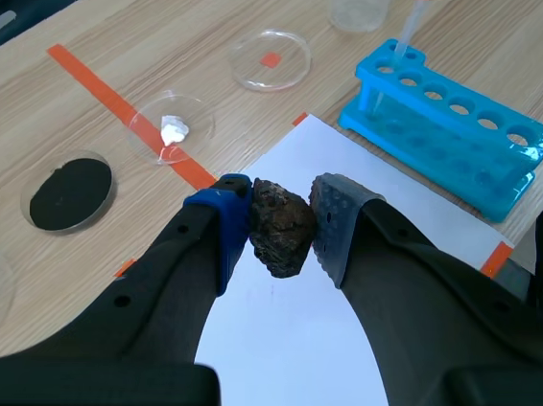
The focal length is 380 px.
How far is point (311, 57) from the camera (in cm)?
42.1
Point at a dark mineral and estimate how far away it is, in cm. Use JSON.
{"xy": [284, 223], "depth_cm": 13.6}
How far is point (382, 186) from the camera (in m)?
0.329
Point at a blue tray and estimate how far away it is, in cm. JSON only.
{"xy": [501, 137], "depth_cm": 25.9}
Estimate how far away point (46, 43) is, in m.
0.485
